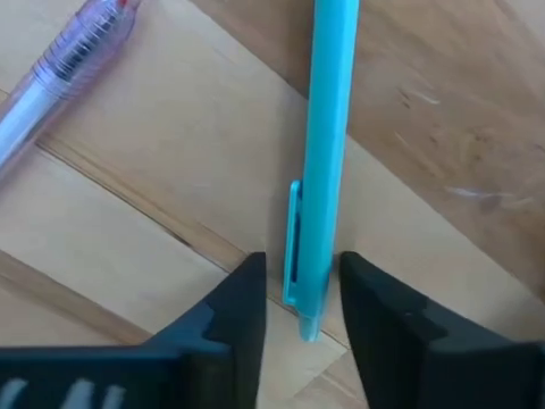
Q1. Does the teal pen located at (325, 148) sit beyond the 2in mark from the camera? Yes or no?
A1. yes

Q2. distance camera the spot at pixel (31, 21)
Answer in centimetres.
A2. 7.8cm

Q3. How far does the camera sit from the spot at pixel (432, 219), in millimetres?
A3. 101mm

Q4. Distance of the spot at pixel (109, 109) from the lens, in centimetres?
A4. 8.6cm

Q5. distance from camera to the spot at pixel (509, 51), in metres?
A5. 0.084m

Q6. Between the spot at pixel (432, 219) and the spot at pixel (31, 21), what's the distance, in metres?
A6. 0.108m

